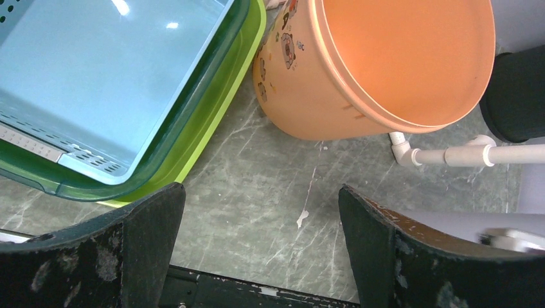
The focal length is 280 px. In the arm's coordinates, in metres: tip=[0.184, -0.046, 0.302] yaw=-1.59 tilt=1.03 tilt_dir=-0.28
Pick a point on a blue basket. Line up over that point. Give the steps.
Blue basket: at (101, 57)
Going straight down, the gripper lands at: (191, 182)
Error right in the image ~ -0.124 m
Error up in the image ~ 0.160 m
Image right, in the arm's axes = (cos(yaw), sin(yaw)) = (cos(-1.59), sin(-1.59)) = (-0.019, -1.000)
Image up, in the arm's axes = (-sin(yaw), cos(yaw)) = (1.000, -0.019)
Move = error right * image right + error up * image up = -0.124 * (-0.019, -1.000) + 0.160 * (1.000, -0.019) = (0.162, 0.121) m
Goal = tip + move = (0.184, -0.046) + (0.162, 0.121) = (0.346, 0.075) m
Distance to move = sqrt(0.162**2 + 0.121**2) = 0.202 m
Lined up already (within 0.02 m)? 0.202 >= 0.02, so no
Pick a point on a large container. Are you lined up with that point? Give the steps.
Large container: at (35, 171)
Going straight down, the gripper lands at: (191, 182)
Error right in the image ~ -0.165 m
Error up in the image ~ 0.010 m
Image right, in the arm's axes = (cos(yaw), sin(yaw)) = (cos(-1.59), sin(-1.59)) = (-0.019, -1.000)
Image up, in the arm's axes = (-sin(yaw), cos(yaw)) = (1.000, -0.019)
Move = error right * image right + error up * image up = -0.165 * (-0.019, -1.000) + 0.010 * (1.000, -0.019) = (0.013, 0.165) m
Goal = tip + move = (0.184, -0.046) + (0.013, 0.165) = (0.197, 0.119) m
Distance to move = sqrt(0.013**2 + 0.165**2) = 0.166 m
Lined up (within 0.02 m)? 0.166 >= 0.02, so no
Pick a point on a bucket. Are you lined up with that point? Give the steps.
Bucket: at (371, 67)
Going straight down, the gripper lands at: (191, 182)
Error right in the image ~ 0.281 m
Error up in the image ~ 0.198 m
Image right, in the arm's axes = (cos(yaw), sin(yaw)) = (cos(-1.59), sin(-1.59)) = (-0.019, -1.000)
Image up, in the arm's axes = (-sin(yaw), cos(yaw)) = (1.000, -0.019)
Move = error right * image right + error up * image up = 0.281 * (-0.019, -1.000) + 0.198 * (1.000, -0.019) = (0.193, -0.285) m
Goal = tip + move = (0.184, -0.046) + (0.193, -0.285) = (0.377, -0.331) m
Distance to move = sqrt(0.193**2 + (-0.285)**2) = 0.344 m
Lined up (within 0.02 m)? 0.344 >= 0.02, so no
